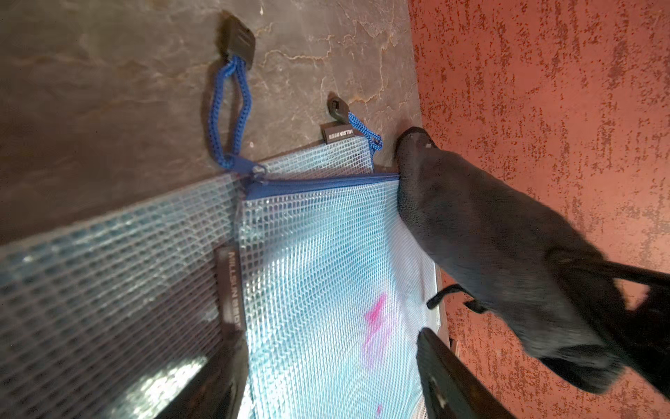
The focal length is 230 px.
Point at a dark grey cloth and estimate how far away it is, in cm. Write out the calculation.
Position in the image: (485, 230)
Opposite edges: (471, 294), (554, 211)
Apparent size = sqrt((554 - 471)**2 + (294 - 211)**2) = 117 px
Real size ~ 9.8 cm
Depth = focal length * real size / apparent size = 230 * 9.8 / 117 = 19.3 cm
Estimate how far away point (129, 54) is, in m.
0.072
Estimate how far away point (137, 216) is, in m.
0.072
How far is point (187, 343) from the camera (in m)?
0.082
